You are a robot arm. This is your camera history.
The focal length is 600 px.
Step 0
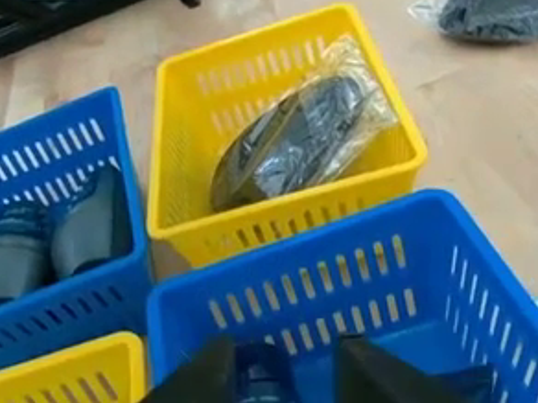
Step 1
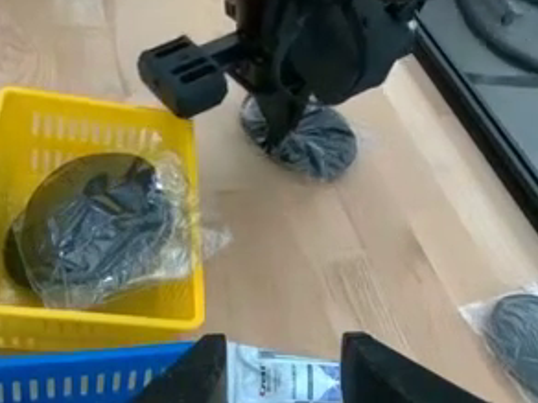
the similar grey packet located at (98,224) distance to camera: 290 millimeters.
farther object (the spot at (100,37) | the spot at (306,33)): The spot at (100,37).
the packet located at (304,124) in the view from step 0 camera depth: 289 millimeters.
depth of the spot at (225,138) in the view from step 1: 452 millimeters.
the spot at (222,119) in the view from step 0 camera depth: 362 millimeters.
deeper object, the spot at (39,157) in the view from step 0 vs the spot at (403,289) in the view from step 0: The spot at (39,157) in the view from step 0.
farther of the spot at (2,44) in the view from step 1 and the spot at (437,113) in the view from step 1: The spot at (437,113) in the view from step 1.
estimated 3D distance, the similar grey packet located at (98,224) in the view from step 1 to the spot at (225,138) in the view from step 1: 180 millimeters.
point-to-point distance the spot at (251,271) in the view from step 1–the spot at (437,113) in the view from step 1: 280 millimeters.
